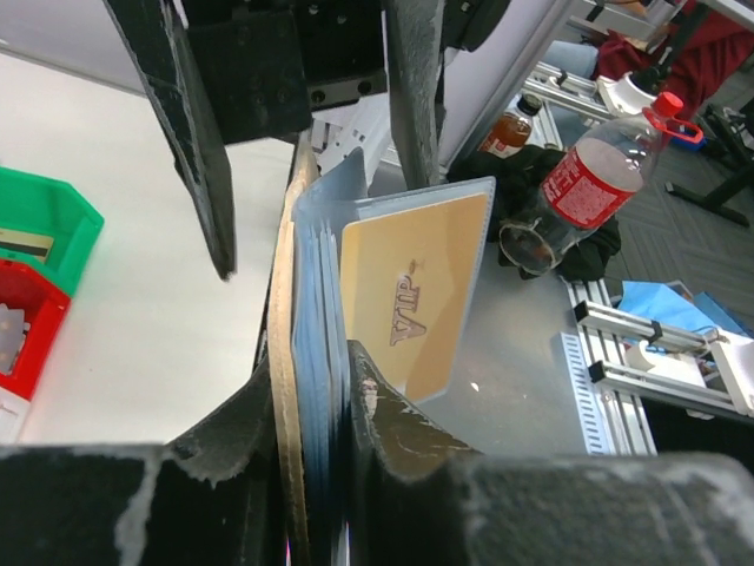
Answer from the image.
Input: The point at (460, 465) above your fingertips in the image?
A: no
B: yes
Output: A
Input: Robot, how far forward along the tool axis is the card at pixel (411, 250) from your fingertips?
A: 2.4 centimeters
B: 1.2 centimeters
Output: A
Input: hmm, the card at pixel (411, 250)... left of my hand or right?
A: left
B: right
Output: B
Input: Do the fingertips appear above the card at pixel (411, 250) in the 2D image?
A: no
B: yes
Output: A
